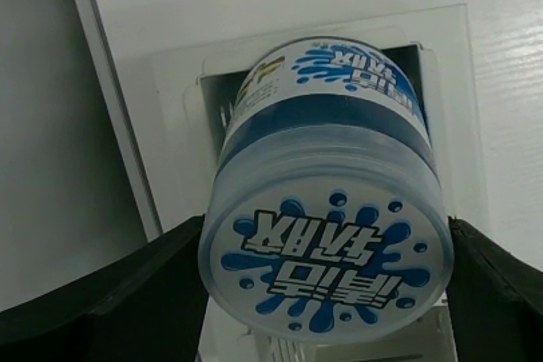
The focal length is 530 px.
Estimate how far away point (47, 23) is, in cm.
38.5
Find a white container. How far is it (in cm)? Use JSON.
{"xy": [324, 247], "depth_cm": 12.4}
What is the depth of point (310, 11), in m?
0.294
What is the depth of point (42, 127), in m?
0.364
